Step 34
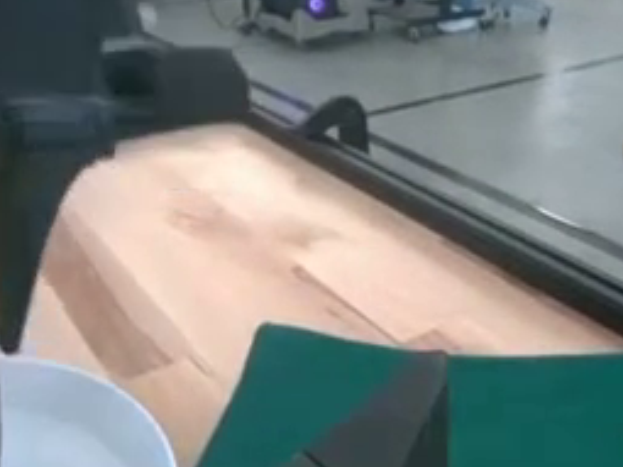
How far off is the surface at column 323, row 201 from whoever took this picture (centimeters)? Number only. 59.3
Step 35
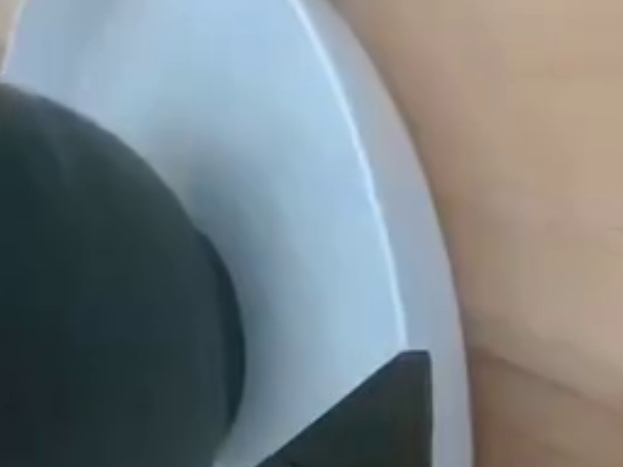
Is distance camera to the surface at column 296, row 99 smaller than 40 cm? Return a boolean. true
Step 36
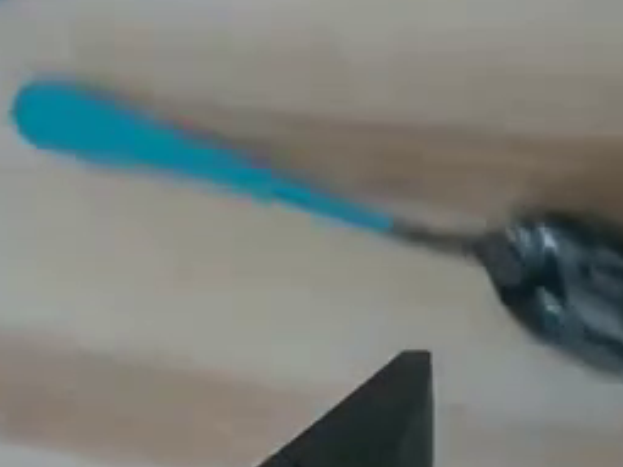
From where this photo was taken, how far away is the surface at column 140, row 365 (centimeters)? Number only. 23.7
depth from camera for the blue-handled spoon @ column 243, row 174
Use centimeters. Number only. 20.2
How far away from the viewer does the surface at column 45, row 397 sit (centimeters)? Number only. 25.5
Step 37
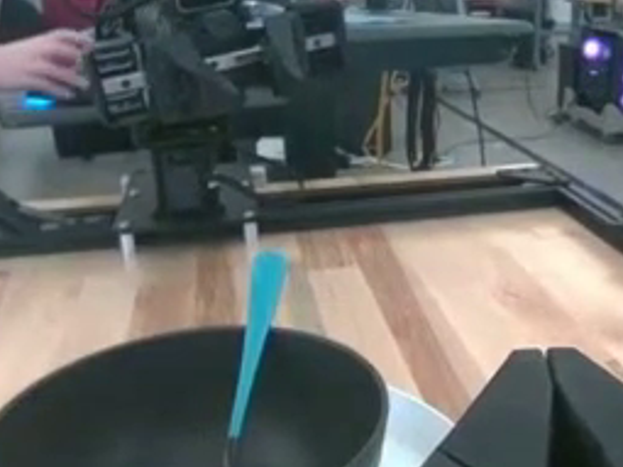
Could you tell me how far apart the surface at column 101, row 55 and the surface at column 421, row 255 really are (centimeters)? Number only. 29.4
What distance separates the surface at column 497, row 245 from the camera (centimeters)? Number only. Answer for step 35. 14.7
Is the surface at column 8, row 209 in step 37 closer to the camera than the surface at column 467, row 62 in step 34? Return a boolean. true
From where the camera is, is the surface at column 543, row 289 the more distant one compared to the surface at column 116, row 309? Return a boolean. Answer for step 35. false
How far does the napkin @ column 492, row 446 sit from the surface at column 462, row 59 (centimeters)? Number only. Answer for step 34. 395.6
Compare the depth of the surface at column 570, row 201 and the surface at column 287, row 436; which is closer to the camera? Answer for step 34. surface at column 287, row 436
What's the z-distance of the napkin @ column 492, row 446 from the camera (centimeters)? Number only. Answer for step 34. 31.9
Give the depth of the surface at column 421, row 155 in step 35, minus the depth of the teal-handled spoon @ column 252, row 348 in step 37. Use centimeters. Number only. -20.2
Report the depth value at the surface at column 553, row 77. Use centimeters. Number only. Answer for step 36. 16.4
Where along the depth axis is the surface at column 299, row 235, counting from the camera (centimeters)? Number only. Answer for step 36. 20.2
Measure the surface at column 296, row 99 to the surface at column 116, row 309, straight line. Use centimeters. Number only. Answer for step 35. 6.4
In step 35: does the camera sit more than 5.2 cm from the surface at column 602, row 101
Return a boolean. true
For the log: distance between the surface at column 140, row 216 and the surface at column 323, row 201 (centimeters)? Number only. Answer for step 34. 12.9
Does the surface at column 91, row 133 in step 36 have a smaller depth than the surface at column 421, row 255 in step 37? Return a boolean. true
